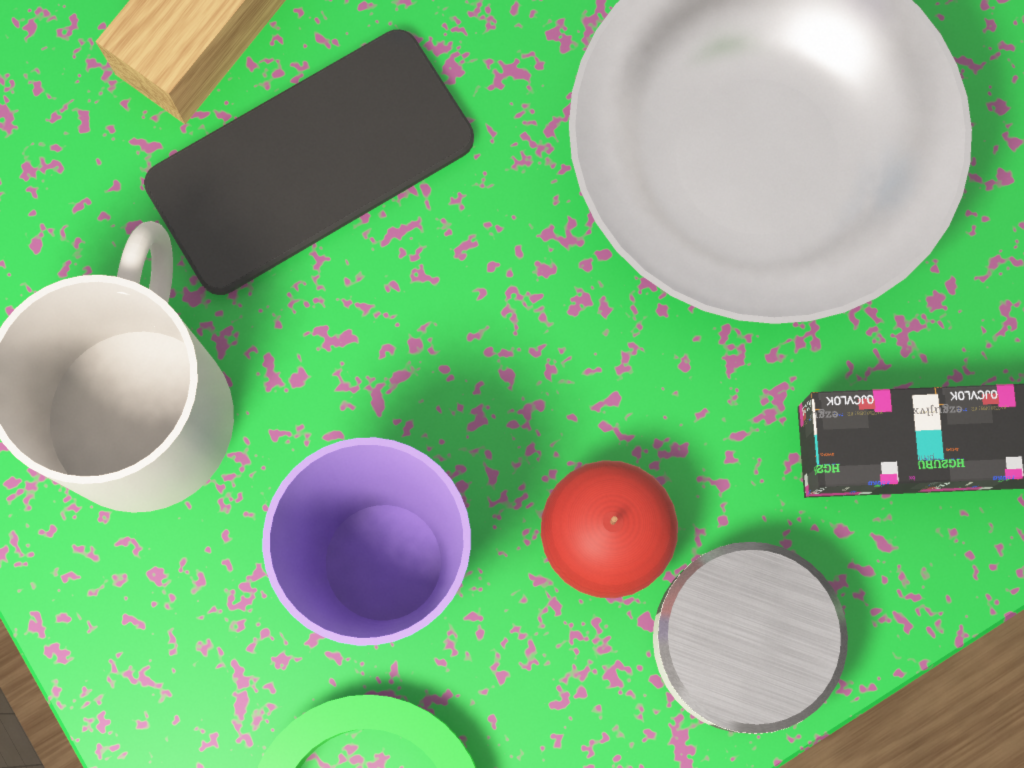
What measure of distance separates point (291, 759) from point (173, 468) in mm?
140

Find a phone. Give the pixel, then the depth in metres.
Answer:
(308,161), 0.829 metres

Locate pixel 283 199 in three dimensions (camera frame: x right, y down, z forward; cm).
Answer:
(-11.1, -8.9, 82.5)

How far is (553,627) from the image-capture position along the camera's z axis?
0.794m

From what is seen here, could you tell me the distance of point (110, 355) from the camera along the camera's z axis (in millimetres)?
814

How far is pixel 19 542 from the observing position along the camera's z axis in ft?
2.626

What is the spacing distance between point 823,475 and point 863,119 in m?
0.186

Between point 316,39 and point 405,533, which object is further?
point 316,39

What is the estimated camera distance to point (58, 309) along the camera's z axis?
2.450ft

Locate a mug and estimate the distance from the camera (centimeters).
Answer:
(114, 386), 81.1 centimeters

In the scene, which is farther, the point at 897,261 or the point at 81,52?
the point at 81,52

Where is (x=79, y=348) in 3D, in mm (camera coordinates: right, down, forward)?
(-204, -17, 806)

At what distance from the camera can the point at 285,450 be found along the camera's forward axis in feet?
2.656

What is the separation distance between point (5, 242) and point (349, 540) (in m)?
0.224

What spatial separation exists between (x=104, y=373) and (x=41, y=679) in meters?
0.146

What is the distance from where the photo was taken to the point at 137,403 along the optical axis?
810mm

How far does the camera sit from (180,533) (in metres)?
0.802

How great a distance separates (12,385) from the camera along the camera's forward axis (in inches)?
29.37
